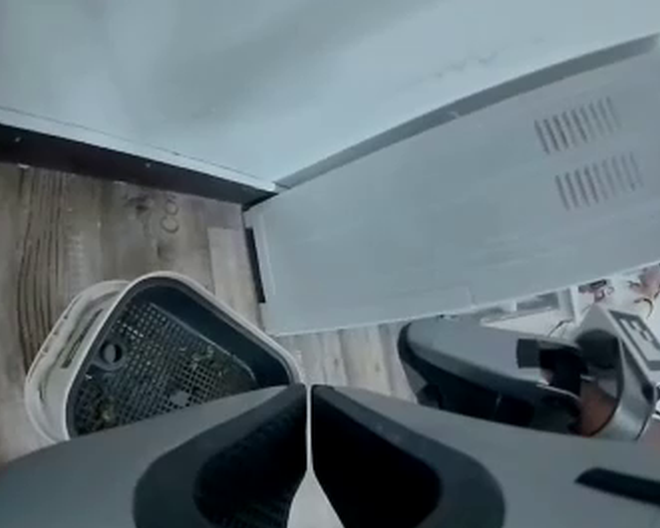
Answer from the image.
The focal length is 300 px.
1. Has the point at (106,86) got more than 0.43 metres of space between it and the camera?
no
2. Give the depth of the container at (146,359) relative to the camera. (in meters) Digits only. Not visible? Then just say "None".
0.261
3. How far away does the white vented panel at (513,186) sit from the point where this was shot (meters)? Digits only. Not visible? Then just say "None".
0.363
